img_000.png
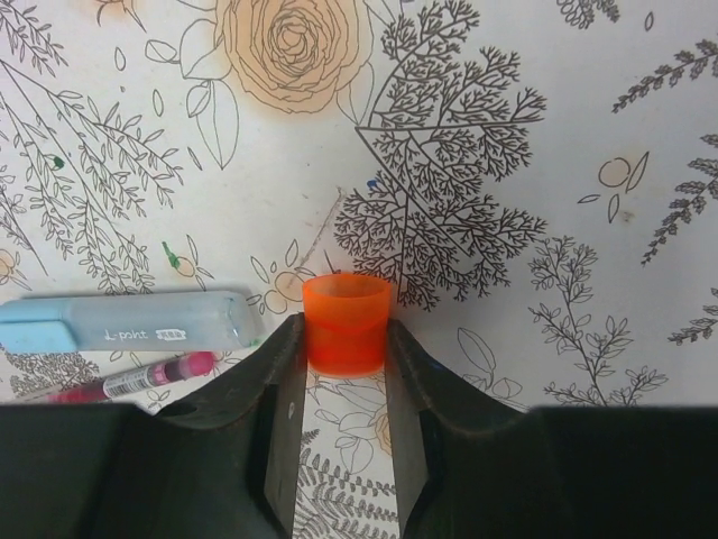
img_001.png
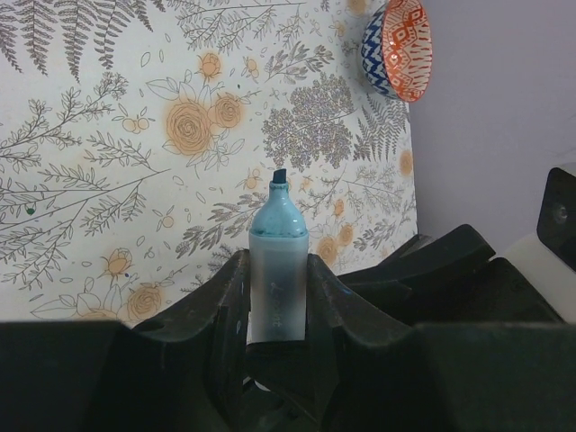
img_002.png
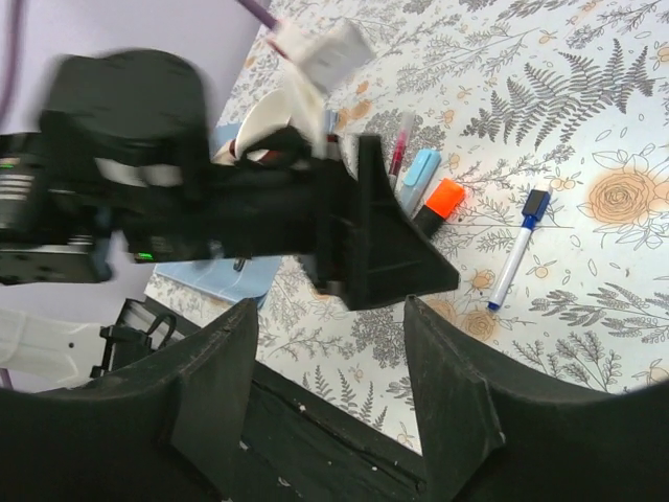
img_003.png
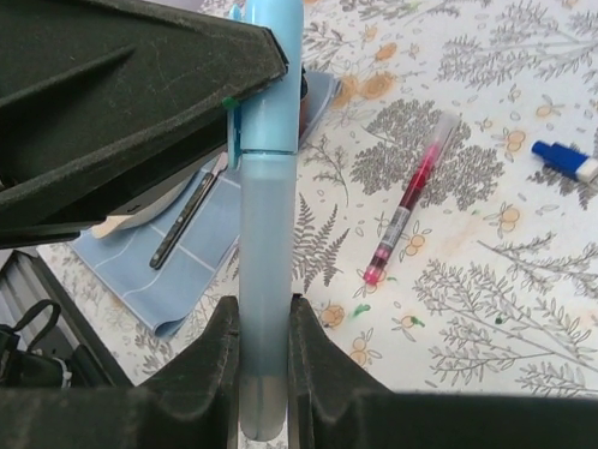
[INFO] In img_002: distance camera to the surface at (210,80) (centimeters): 85
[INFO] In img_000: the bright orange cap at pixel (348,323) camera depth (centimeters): 13
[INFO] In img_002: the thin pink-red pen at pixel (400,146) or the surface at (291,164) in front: surface at (291,164)
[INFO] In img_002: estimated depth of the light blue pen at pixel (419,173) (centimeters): 41
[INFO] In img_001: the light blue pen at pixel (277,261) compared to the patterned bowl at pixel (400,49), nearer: light blue pen
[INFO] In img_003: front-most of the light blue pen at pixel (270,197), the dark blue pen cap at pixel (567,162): light blue pen
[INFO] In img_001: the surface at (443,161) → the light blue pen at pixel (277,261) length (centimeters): 51
